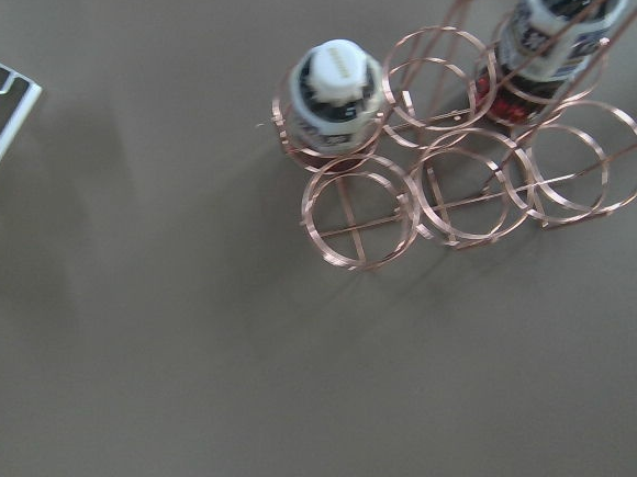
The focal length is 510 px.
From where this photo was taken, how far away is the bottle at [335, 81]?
362 mm

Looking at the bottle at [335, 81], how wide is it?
68 mm

